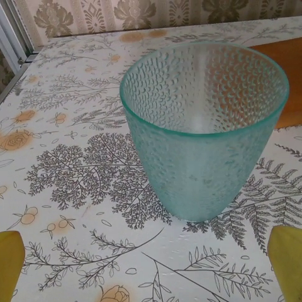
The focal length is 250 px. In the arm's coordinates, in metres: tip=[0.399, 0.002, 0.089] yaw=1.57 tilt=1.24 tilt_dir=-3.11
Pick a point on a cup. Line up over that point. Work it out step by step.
Cup: pixel (205, 126)
Where the gripper would land: (158, 294)
Gap right in the image: about 0.041 m
Gap up in the image: about 0.093 m
Image right, in the arm's axes = (cos(yaw), sin(yaw)) = (cos(1.57), sin(1.57)) = (0.001, 1.000)
Image up, in the arm's axes = (-sin(yaw), cos(yaw)) = (-1.000, 0.001)
Move = gap right * image right + gap up * image up = 0.041 * (0.001, 1.000) + 0.093 * (-1.000, 0.001) = (-0.093, 0.041) m
Goal = tip + move = (0.399, 0.002) + (-0.093, 0.041) = (0.306, 0.043) m
Distance to move = sqrt((-0.093)^2 + 0.041^2) = 0.102 m
Lined up already (within 0.02 m)? 0.102 >= 0.02, so no
